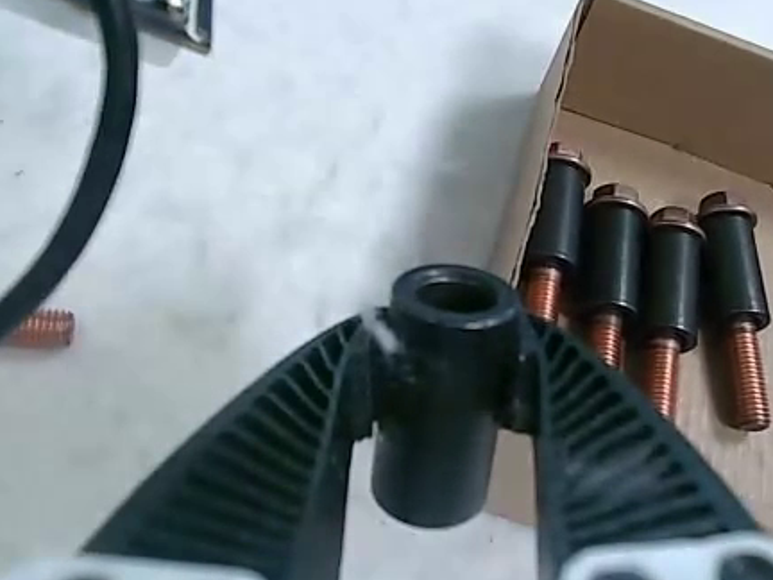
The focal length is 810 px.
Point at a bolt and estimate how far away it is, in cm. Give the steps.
Pixel: (738, 294)
Edges: (723, 193), (757, 430)
Apparent size = sqrt((757 - 723)^2 + (430 - 193)^2) = 239 px
Real size ≈ 7.3 cm
Depth = focal length * real size / apparent size = 810 * 7.3 / 239 = 24.7 cm
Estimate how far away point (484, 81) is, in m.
0.280
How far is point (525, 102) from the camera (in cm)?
28.0
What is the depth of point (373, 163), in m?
0.249
